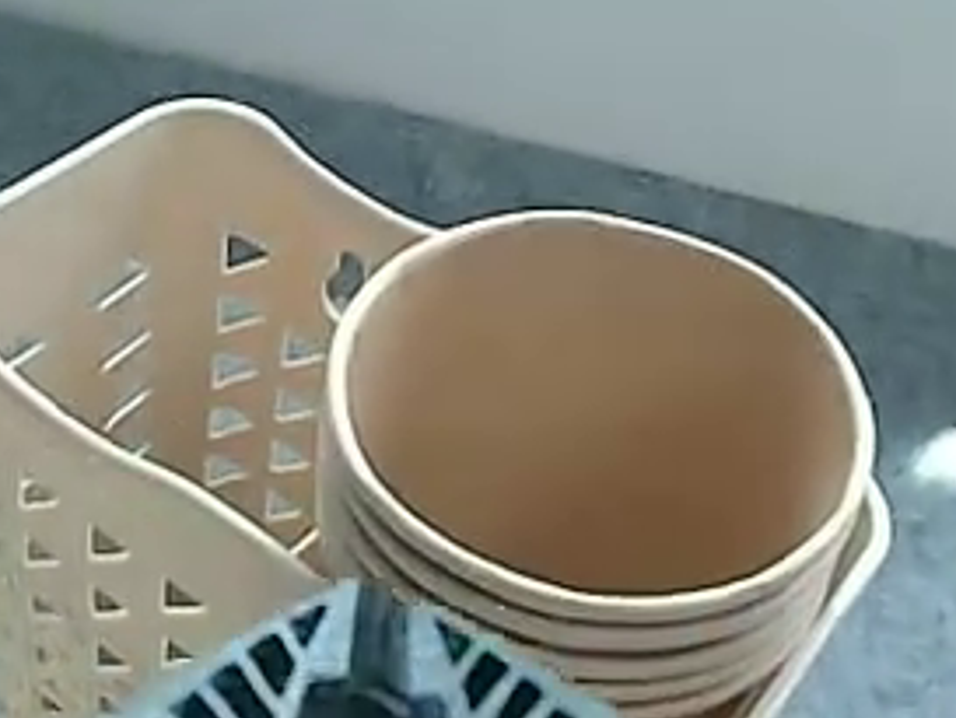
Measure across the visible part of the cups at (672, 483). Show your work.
Physical size ≈ 8.3 cm
Opposite edges: (349, 305), (857, 586)
Size in pixels = √((857 - 349)² + (586 - 305)²) = 581 px
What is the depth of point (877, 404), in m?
0.491
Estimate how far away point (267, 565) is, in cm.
21.7
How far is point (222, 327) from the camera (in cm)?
31.3
